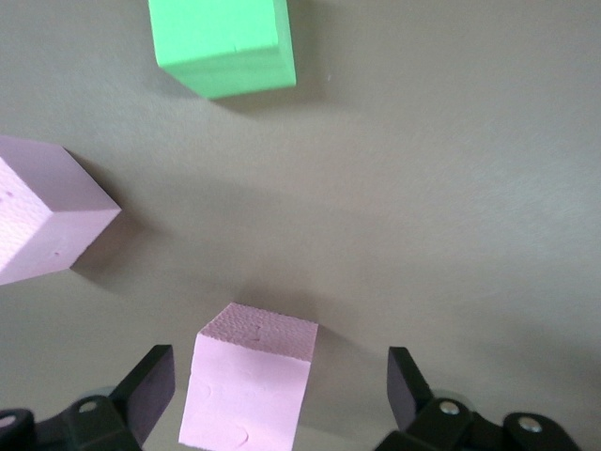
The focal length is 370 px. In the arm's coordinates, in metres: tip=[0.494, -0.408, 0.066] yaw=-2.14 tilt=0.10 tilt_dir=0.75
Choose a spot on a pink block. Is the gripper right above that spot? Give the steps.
Pink block: at (254, 352)
Going straight down, the gripper lands at: (288, 346)
Offset right in the image ≈ -0.016 m
Offset up in the image ≈ -0.001 m
Image right, in the arm's axes = (cos(yaw), sin(yaw)) = (cos(-2.14), sin(-2.14)) = (-0.539, -0.842)
Image up, in the arm's axes = (-sin(yaw), cos(yaw)) = (0.842, -0.539)
Move = offset right · image right + offset up · image up = -0.016 · (-0.539, -0.842) + (-0.001) · (0.842, -0.539) = (0.008, 0.014) m
Goal = tip + move = (0.494, -0.408) + (0.008, 0.014) = (0.502, -0.394) m
Distance to move = √(0.008² + 0.014²) = 0.016 m
Lined up (within 0.02 m)? 0.016 < 0.02, so yes
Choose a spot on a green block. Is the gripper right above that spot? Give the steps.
Green block: at (223, 47)
Going straight down, the gripper lands at: (288, 346)
Offset right in the image ≈ -0.024 m
Offset up in the image ≈ 0.145 m
Image right, in the arm's axes = (cos(yaw), sin(yaw)) = (cos(-2.14), sin(-2.14)) = (-0.539, -0.842)
Image up, in the arm's axes = (-sin(yaw), cos(yaw)) = (0.842, -0.539)
Move = offset right · image right + offset up · image up = -0.024 · (-0.539, -0.842) + 0.145 · (0.842, -0.539) = (0.135, -0.058) m
Goal = tip + move = (0.494, -0.408) + (0.135, -0.058) = (0.629, -0.466) m
Distance to move = √(0.135² + (-0.058)²) = 0.147 m
Lined up (within 0.02 m)? 0.147 ≥ 0.02, so no
